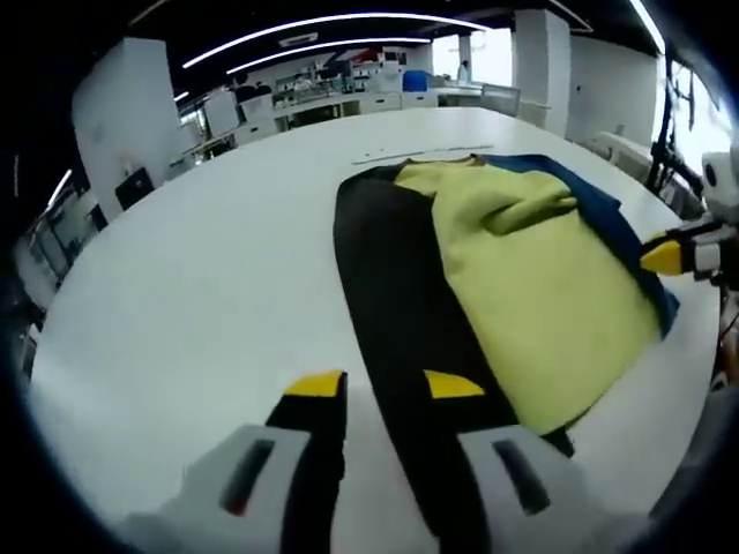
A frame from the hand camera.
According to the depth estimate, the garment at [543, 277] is 168 mm from the camera.
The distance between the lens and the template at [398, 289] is 168 mm.
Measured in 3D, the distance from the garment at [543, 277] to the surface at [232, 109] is 2484 mm.
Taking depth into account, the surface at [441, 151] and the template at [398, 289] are 348 mm apart.
